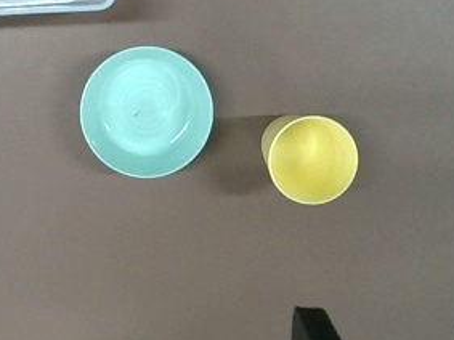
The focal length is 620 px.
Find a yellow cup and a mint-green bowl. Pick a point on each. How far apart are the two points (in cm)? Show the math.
Yellow cup: at (308, 149), depth: about 58.1 cm
Mint-green bowl: at (148, 103), depth: about 59.9 cm
Gap in the image plane: about 15.6 cm
Depth gap = 59.9 - 58.1 = 1.8 cm
Distance = sqrt(gap in the image plane^2 + depth gap^2) = sqrt(15.6^2 + 1.8^2) = 15.7 cm
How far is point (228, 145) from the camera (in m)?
0.61
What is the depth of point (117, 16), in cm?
59.1
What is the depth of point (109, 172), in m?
0.61
